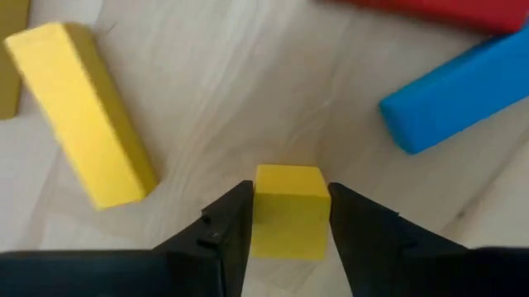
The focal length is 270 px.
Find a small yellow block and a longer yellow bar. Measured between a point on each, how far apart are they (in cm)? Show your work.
Small yellow block: at (288, 209), depth ≈ 10.2 cm
Longer yellow bar: at (83, 111), depth ≈ 10.8 cm
Offset in the image plane ≈ 9.1 cm
Depth offset = 10.8 - 10.2 = 0.6 cm
Total distance = √(offset in the image plane² + depth offset²) = √(9.1² + 0.6²) = 9.1 cm
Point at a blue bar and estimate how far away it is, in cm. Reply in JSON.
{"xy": [456, 94], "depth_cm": 10.2}
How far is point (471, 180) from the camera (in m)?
0.130
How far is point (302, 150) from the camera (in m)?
0.127
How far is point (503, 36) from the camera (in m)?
0.099
